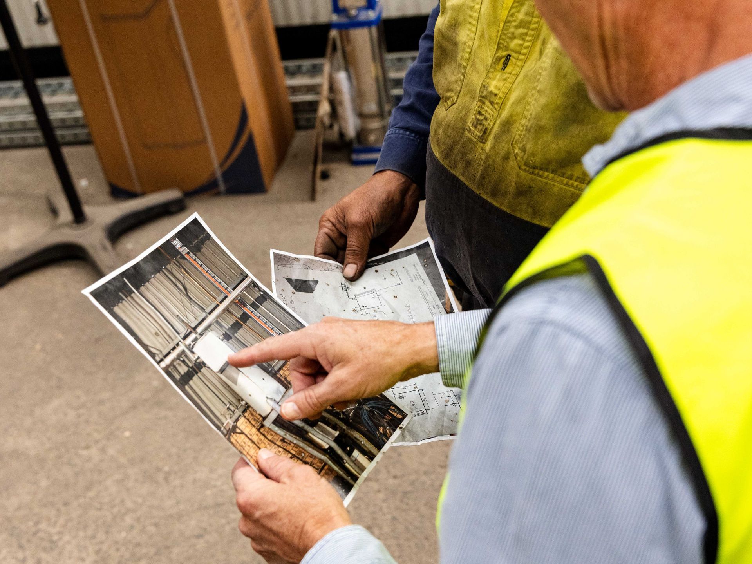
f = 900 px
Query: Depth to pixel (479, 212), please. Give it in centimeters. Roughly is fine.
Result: Maybe 81 cm.
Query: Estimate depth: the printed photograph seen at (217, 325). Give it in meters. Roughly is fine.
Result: 0.80 m, roughly.
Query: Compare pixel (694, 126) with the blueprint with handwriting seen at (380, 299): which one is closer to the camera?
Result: The nearer one is pixel (694, 126).
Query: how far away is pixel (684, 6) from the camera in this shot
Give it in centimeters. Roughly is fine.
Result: 48 cm.
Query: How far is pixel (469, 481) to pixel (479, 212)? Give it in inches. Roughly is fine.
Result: 14 in or so.
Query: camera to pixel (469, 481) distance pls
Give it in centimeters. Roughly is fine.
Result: It's about 50 cm away.
